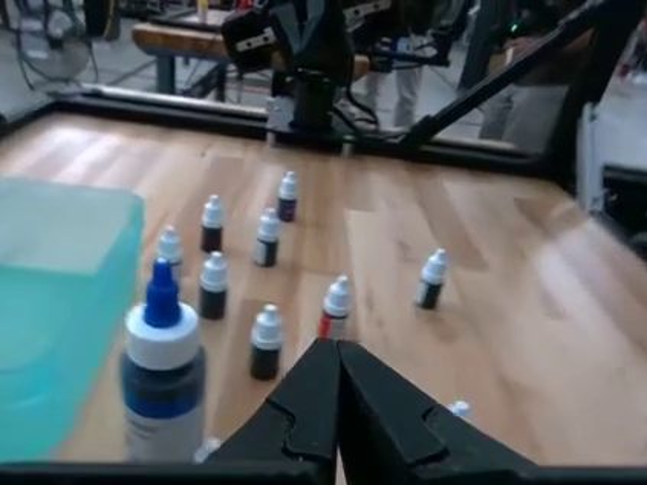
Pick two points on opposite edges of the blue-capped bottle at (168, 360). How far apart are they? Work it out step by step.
Real size ≈ 3.1 cm
Endpoints: (121, 360), (205, 360)
Size in the image = 205 − 121 = 84 px
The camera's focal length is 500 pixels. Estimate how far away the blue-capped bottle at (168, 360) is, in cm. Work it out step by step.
Distance from the camera = focal length × real size / size in the image = 500 × 3.1 / 84 = 18.5 cm
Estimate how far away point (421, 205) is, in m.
0.583
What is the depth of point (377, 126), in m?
0.759
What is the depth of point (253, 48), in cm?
54.5
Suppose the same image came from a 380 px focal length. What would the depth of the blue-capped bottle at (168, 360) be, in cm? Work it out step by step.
Distance from the camera = focal length × real size / size in the image = 380 × 3.1 / 84 = 14.0 cm
